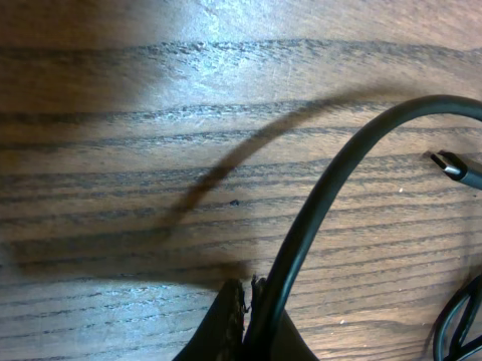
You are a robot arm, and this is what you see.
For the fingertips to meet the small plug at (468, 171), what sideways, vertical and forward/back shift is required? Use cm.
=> Move 7.7 centimetres right, 2.5 centimetres up and 3.4 centimetres forward.
